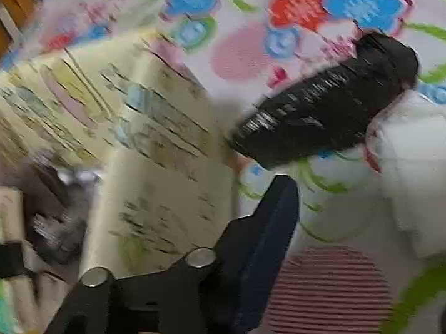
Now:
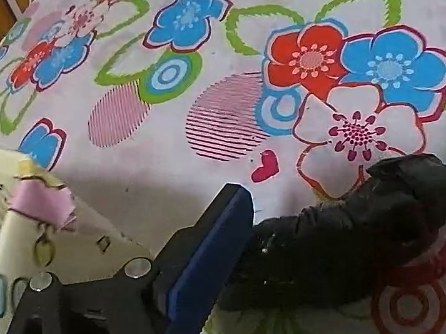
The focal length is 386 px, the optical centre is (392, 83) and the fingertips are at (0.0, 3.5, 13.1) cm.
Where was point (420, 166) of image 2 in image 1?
[391, 42]
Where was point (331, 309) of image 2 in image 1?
[335, 156]
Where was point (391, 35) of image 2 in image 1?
out of view
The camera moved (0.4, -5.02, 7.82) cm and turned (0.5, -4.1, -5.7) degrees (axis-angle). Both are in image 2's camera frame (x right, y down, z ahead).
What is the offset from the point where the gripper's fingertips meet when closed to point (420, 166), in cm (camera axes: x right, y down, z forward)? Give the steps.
Match in image 1: (391, 42)
Lens distortion: small
Corrected for the turn = (391, 42) rotated by (-0.5, 4.1, 5.7) degrees = (423, 47)
Parallax in y = 47 − 166 = -119 px
Pixels from centre = 47 − 83 = -36 px
Depth = (focal length × move down − pixels from centre × move ahead) / parallax = (386 × (-5.02) − (-36) × 7.82) / (-119) = (-1937.72 − (-281.52)) / (-119) = -1656.2 / (-119) = 13.9 cm
Right of the camera = (x − centre x) × depth / focal length = (420 − 392) × 13.9 / 386 = 1.0 cm
Down from the camera = (y − centre y) × depth / focal length = (166 − 83) × 13.9 / 386 = 3.0 cm
From the fingertips = (right, down, depth) − fingertips = (1.0, 3.0, 13.9) − (0.0, 3.5, 13.1) = (1.0, -0.5, 0.8) cm
Would closing now pinch that exact spot? maybe
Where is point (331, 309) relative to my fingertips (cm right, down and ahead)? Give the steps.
Match in image 1: (335, 156)
Lens distortion: too large to triangulate
Depth by eye ≈ 13.4 cm
Right of the camera ≈ -2.4 cm
Down from the camera ≈ 9.0 cm
From the fingertips = (right, down, depth) − fingertips = (-2.4, 9.0, 13.4) − (0.0, 3.5, 13.1) = (-2.4, 5.5, 0.3) cm
Would closing now pinch that exact spot? no
